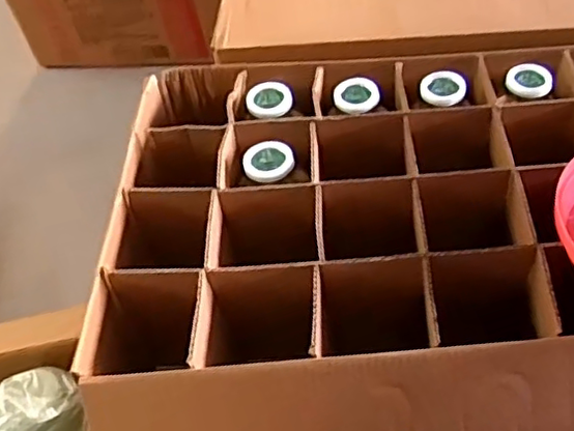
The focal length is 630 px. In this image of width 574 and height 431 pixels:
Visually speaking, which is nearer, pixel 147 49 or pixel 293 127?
pixel 293 127

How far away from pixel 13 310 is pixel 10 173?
41.7 centimetres

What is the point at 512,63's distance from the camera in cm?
85.3

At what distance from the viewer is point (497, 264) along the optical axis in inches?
26.41

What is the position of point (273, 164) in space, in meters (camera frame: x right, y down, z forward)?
(-0.014, -0.060, 0.770)

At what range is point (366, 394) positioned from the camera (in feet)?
1.86

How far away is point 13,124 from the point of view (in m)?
1.63

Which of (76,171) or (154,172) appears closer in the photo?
(154,172)

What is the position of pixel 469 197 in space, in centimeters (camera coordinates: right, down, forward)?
(23.0, -2.3, 77.0)

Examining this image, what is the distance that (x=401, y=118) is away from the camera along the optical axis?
79.2cm

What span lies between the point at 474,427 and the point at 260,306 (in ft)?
0.85

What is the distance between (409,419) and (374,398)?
0.133ft

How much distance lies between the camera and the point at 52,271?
1.21 m

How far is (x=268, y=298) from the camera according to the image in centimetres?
67.6

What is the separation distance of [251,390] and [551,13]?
0.77 m

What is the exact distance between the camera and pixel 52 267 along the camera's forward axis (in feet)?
4.01

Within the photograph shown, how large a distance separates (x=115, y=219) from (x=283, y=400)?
0.29 meters

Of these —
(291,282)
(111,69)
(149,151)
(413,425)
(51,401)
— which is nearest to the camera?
(413,425)

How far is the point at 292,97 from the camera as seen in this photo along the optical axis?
0.85 metres

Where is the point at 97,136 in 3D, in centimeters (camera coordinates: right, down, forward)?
(-41.9, -17.4, 152.3)

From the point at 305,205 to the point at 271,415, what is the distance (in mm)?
247

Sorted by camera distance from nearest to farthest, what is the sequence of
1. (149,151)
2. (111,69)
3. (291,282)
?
(291,282)
(149,151)
(111,69)

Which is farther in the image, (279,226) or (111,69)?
(111,69)
